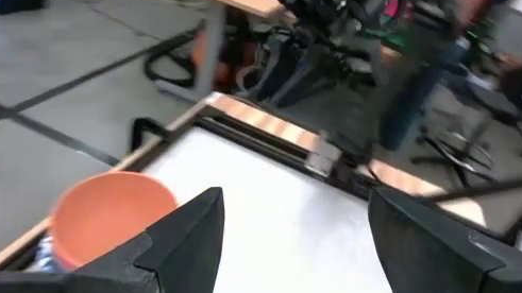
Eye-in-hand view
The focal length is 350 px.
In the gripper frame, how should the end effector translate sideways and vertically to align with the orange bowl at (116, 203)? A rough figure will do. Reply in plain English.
Aligning the claw with the orange bowl at (116, 203) in the gripper's own frame takes 23 cm left and 19 cm down.
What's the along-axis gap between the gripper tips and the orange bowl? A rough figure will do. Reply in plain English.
Ignoring sideways offset, the orange bowl is ahead of the fingertips along the gripper's axis by 34 cm.
